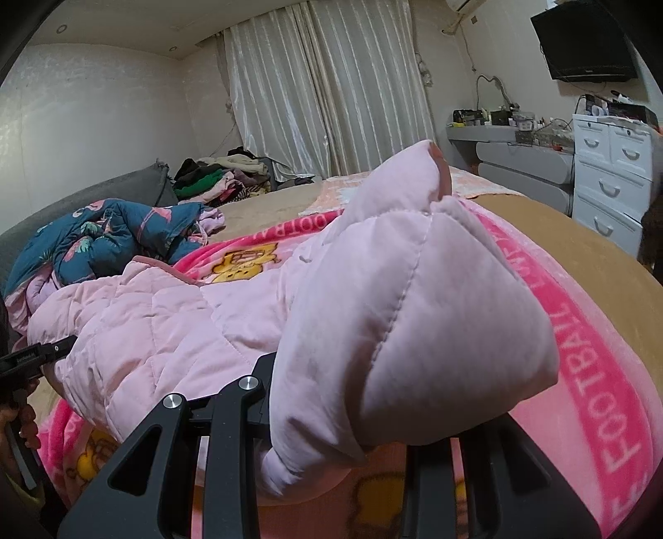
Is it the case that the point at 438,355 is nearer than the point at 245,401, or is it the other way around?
the point at 438,355

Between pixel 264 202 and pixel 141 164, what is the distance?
149.8cm

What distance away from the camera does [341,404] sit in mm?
53

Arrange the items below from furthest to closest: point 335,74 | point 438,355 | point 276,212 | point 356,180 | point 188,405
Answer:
1. point 335,74
2. point 356,180
3. point 276,212
4. point 188,405
5. point 438,355

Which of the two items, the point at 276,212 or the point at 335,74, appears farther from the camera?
the point at 335,74

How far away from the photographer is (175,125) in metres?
2.114

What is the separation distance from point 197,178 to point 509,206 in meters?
2.234

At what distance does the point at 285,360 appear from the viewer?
68 mm

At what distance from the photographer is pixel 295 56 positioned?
1946 mm

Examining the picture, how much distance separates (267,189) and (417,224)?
269.4 cm

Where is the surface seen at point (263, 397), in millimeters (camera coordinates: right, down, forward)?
(-21, 40, 72)

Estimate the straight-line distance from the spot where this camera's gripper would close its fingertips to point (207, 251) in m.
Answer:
0.710

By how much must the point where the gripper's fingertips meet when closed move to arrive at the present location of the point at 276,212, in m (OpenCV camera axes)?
(-0.232, -0.295, 0.937)

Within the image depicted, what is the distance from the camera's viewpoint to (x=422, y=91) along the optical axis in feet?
6.645

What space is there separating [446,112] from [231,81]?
2411mm

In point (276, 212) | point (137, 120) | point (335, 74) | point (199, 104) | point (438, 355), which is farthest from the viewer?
point (199, 104)

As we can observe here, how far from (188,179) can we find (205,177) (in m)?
0.164

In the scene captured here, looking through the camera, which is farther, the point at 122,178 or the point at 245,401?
the point at 122,178

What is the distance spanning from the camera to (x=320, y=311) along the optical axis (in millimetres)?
64

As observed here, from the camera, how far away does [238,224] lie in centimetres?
107.9

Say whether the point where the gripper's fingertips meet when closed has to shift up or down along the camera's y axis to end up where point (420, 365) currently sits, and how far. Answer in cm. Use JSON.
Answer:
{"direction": "up", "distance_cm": 1.7}

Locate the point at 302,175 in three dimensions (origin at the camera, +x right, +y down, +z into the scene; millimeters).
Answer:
(-301, -1061, 2623)

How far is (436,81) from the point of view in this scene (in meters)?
1.981

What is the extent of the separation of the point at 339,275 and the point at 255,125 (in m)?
2.929

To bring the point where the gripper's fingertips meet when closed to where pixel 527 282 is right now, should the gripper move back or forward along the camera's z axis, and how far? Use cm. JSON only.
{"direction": "forward", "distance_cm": 14.4}

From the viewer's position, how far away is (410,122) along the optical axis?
224.9 centimetres

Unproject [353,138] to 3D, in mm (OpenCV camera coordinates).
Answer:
(243, -1399, 2384)
